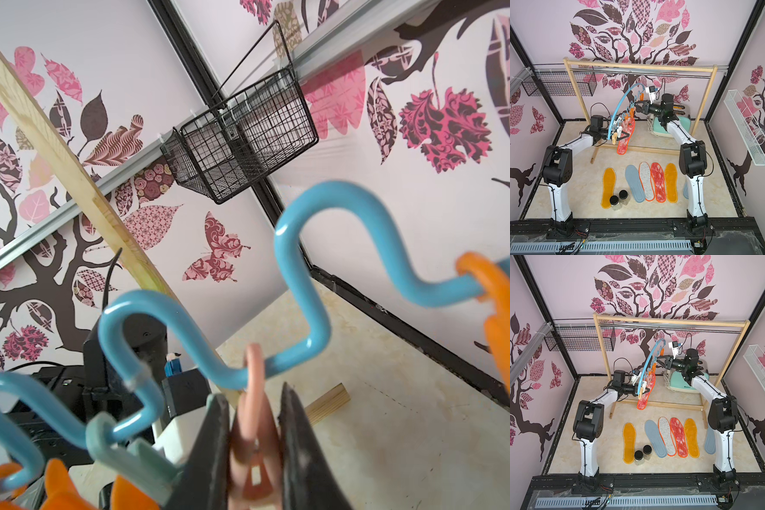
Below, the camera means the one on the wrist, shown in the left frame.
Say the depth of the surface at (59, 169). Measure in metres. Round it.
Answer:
I'd estimate 0.30 m.
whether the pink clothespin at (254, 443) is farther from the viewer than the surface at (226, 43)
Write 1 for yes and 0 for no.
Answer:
0
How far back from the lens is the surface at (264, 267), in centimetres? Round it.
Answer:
80 cm.
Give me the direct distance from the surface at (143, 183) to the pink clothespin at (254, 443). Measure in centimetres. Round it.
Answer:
~66 cm
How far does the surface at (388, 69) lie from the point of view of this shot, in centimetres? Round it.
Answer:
The camera is 28 cm from the surface at (388, 69).
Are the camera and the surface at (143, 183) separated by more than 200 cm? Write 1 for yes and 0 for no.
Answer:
0
